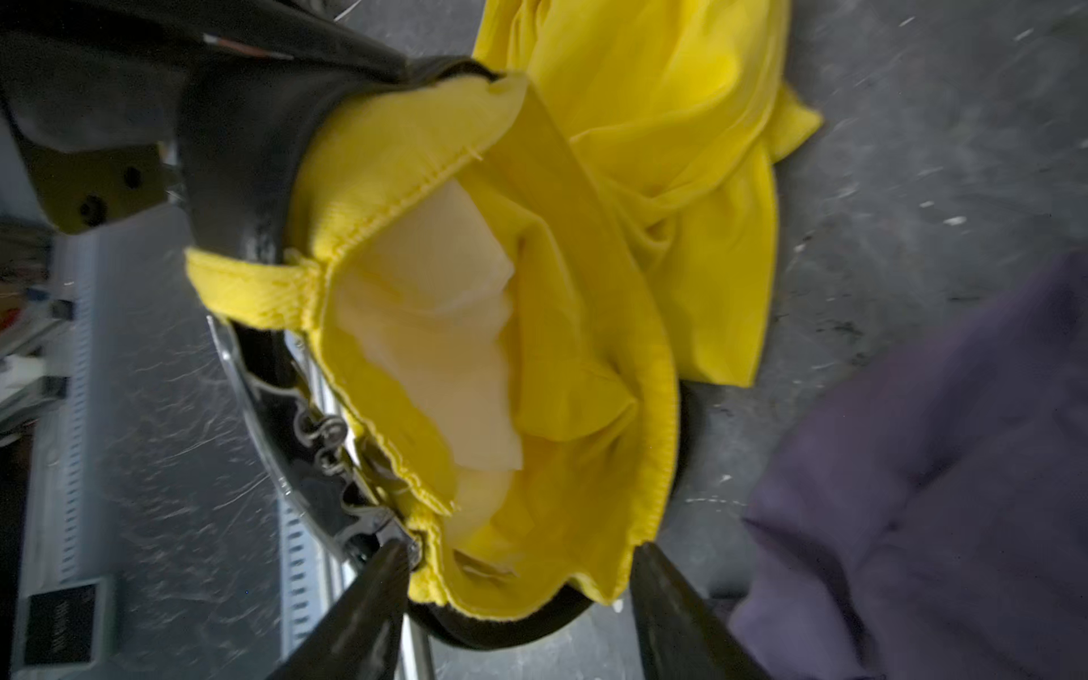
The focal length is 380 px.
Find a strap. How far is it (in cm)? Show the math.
Position in the image: (266, 296)
Opposite edges: (193, 285), (322, 297)
Apparent size = sqrt((322 - 193)**2 + (297 - 285)**2) = 130 px
Physical size ~ 2.9 cm
Depth = focal length * physical size / apparent size = 380 * 2.9 / 130 = 8.5 cm
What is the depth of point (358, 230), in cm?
8.3
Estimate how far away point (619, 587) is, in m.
0.187
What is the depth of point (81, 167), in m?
0.103
